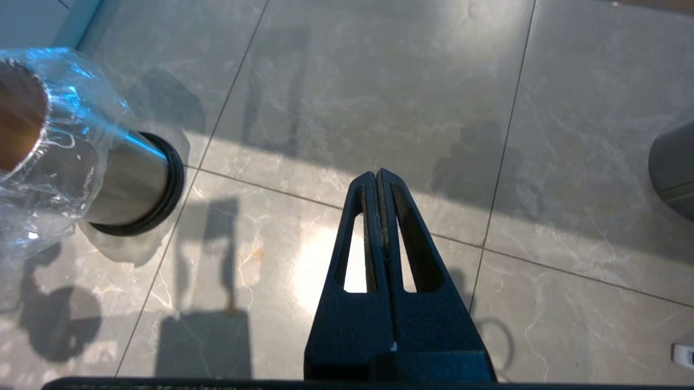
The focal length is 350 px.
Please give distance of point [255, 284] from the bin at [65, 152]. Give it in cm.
I'd say 36.1 cm.
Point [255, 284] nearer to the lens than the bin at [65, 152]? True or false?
False
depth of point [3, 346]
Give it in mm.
The depth is 674 mm.
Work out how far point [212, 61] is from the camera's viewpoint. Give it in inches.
The camera is 30.2 in from point [212, 61].
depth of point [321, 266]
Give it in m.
Somewhere near 0.653 m.
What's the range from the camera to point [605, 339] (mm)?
About 582 mm from the camera.
